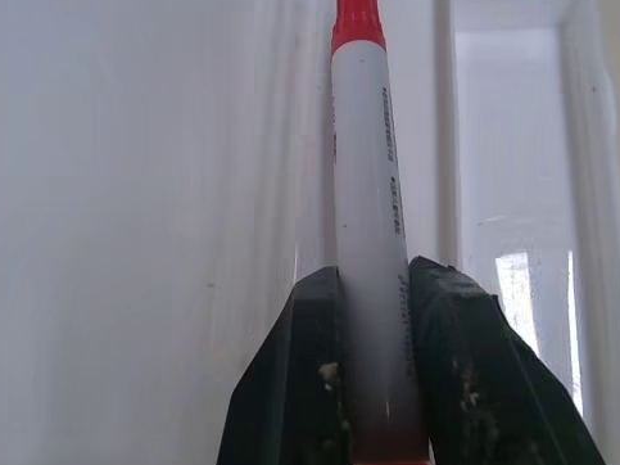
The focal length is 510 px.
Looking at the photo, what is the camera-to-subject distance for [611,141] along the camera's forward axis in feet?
0.437

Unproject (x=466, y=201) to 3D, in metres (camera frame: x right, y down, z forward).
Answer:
(0.043, -0.009, 0.137)

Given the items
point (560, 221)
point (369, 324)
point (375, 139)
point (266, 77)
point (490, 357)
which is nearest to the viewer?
point (490, 357)

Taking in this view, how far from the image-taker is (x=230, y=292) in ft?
0.463

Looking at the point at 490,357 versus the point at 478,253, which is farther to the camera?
the point at 478,253

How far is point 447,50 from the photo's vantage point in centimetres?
15.2

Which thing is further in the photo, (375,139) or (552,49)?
(552,49)

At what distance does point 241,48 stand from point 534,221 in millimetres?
106

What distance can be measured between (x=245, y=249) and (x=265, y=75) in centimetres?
5.7

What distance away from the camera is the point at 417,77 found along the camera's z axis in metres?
0.150

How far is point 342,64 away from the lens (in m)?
0.118

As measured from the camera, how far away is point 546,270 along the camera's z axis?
12.7 centimetres

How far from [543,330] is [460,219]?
36 mm

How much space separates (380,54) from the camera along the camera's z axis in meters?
0.120

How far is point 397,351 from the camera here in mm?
82

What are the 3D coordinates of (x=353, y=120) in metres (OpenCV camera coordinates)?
(0.009, -0.024, 0.109)

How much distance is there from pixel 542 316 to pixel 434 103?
6.7 centimetres

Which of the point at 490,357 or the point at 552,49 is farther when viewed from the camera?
the point at 552,49

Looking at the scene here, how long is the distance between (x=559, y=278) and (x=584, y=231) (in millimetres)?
15

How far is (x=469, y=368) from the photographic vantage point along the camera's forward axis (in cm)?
6.3

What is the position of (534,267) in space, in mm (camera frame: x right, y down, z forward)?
(58, 9, 128)

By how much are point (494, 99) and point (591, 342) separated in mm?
72

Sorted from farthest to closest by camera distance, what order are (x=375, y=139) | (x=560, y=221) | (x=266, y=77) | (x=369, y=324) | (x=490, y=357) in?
(x=266, y=77) → (x=560, y=221) → (x=375, y=139) → (x=369, y=324) → (x=490, y=357)
